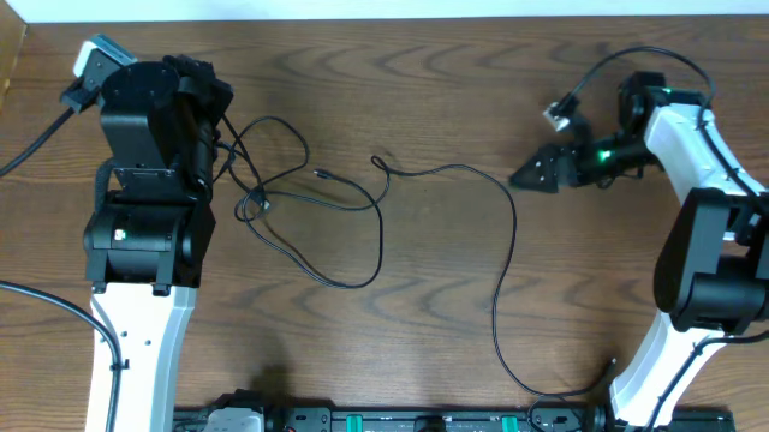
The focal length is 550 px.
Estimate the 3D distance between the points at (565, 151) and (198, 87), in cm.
49.7
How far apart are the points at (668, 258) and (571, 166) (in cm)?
25.7
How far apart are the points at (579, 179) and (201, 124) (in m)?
0.515
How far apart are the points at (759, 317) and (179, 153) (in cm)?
53.6
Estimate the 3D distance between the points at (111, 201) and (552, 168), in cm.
55.7
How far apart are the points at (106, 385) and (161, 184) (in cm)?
15.5
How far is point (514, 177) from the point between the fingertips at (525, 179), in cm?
5.3
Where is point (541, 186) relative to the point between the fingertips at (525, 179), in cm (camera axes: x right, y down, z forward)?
0.1, 1.6, -8.2
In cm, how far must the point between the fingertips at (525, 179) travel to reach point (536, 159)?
8.8
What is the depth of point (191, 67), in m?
0.511
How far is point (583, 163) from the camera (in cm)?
77.6
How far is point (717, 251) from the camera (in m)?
0.493
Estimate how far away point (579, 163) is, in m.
0.779
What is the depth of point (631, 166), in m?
0.747
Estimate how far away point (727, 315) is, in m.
0.510
